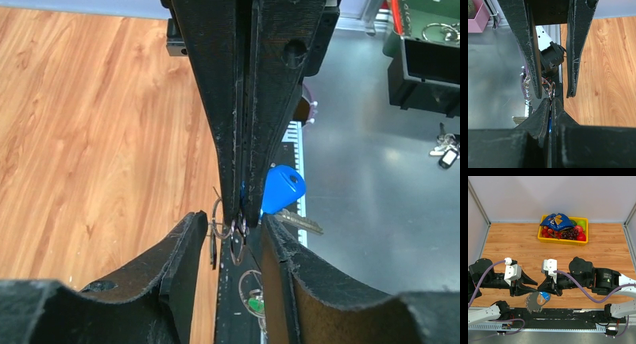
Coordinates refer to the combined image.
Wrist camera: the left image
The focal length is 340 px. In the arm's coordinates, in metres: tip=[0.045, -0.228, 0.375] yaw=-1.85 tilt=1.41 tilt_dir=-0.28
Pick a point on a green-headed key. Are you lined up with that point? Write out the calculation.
Green-headed key: pixel (255, 304)
Spot straight below the gripper: (229, 219)
Error right in the picture: about 0.042 m
Error up in the picture: about 0.027 m (as if seen from straight overhead; perspective puts the point's pixel below the landing spot)
Picture right, in the arm's axes = (cos(yaw), sin(yaw)) = (cos(-1.85), sin(-1.85)) = (-0.276, -0.961)
Picture up, in the arm's axes = (-sin(yaw), cos(yaw)) = (0.961, -0.276)
Move = error right * picture right + error up * picture up = 0.042 * (-0.276, -0.961) + 0.027 * (0.961, -0.276) = (0.014, -0.048) m
Goal = tip + move = (0.045, -0.228) + (0.014, -0.048) = (0.059, -0.276) m
Distance to move = sqrt(0.014^2 + (-0.048)^2) = 0.050 m
Lined up (within 0.02 m)? 0.050 >= 0.02, so no
